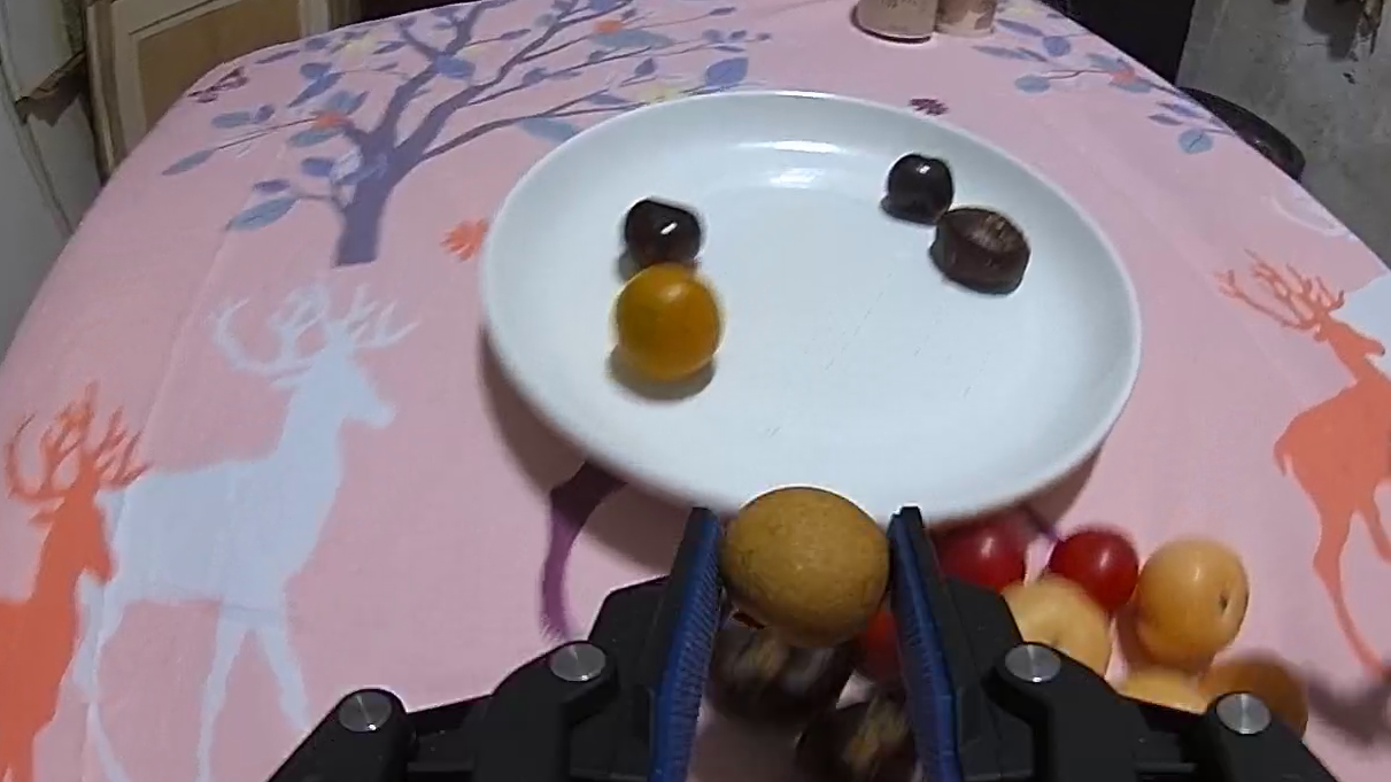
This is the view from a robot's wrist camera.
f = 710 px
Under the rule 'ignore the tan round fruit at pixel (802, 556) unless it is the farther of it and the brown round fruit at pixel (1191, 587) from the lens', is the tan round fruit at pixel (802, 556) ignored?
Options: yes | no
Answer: yes
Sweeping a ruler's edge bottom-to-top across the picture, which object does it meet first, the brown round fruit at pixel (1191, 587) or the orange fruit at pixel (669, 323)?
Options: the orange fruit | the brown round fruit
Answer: the brown round fruit
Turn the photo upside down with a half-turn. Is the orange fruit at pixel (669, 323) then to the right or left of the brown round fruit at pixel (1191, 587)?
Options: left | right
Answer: right
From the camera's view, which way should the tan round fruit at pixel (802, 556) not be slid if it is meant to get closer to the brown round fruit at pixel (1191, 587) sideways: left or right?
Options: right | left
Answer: left
